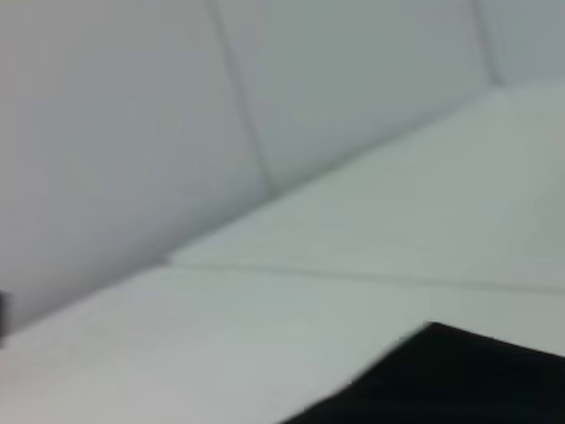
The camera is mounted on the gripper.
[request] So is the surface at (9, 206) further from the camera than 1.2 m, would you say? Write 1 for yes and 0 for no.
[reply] 0
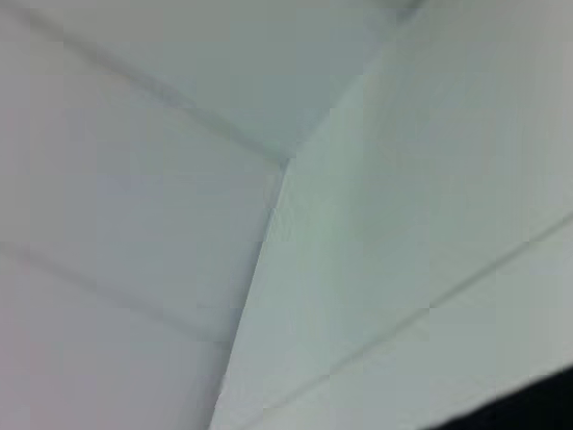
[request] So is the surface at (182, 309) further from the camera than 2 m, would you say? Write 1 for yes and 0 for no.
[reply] 0
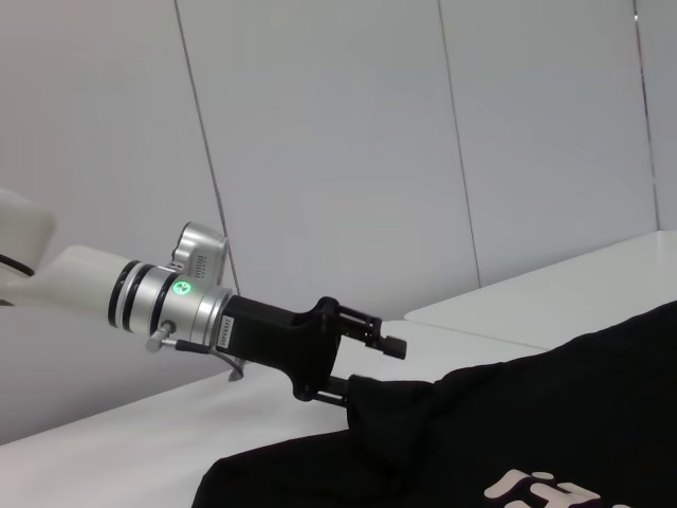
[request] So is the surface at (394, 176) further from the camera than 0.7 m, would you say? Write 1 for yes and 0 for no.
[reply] 1
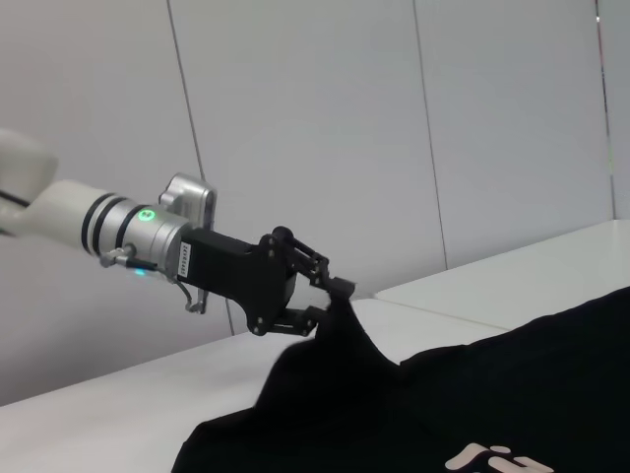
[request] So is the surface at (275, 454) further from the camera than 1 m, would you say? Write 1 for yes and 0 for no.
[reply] 0
